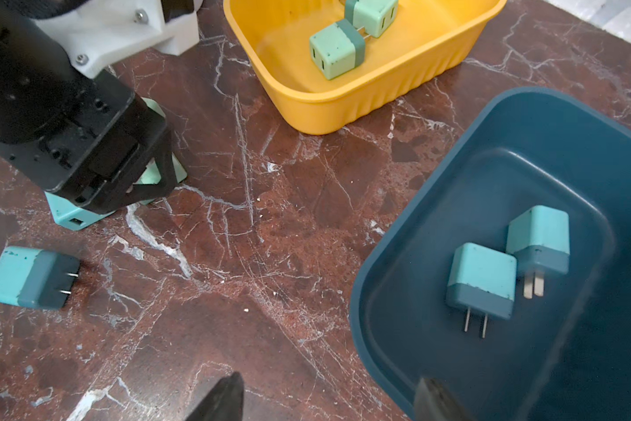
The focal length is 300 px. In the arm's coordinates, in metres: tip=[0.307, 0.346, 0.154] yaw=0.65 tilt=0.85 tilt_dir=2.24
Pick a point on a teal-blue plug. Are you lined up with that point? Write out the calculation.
Teal-blue plug: at (32, 277)
Where the gripper would land if lowered straight down: (333, 366)
Gap right in the image ~ -0.227 m
Gap up in the image ~ 0.057 m
Image right, in the arm's axes = (cos(yaw), sin(yaw)) = (cos(0.65), sin(0.65)) = (0.796, 0.605)
Image up, in the arm's axes = (-sin(yaw), cos(yaw)) = (-0.605, 0.796)
Move = gap right * image right + gap up * image up = -0.227 * (0.796, 0.605) + 0.057 * (-0.605, 0.796) = (-0.215, -0.092) m
Target = tip + move = (0.307, 0.346) + (-0.215, -0.092) = (0.092, 0.254) m
Length of the move = sqrt((-0.215)**2 + (-0.092)**2) = 0.234 m
Lined up (within 0.02 m)? 0.234 >= 0.02, so no
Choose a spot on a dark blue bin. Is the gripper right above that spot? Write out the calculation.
Dark blue bin: at (556, 384)
Where the gripper would land if lowered straight down: (333, 366)
Gap right in the image ~ 0.161 m
Gap up in the image ~ -0.010 m
Image right, in the arm's axes = (cos(yaw), sin(yaw)) = (cos(0.65), sin(0.65)) = (0.796, 0.605)
Image up, in the arm's axes = (-sin(yaw), cos(yaw)) = (-0.605, 0.796)
Move = gap right * image right + gap up * image up = 0.161 * (0.796, 0.605) + (-0.010) * (-0.605, 0.796) = (0.134, 0.089) m
Target = tip + move = (0.307, 0.346) + (0.134, 0.089) = (0.441, 0.435) m
Length of the move = sqrt(0.134**2 + 0.089**2) = 0.161 m
Lined up (within 0.02 m)? 0.161 >= 0.02, so no
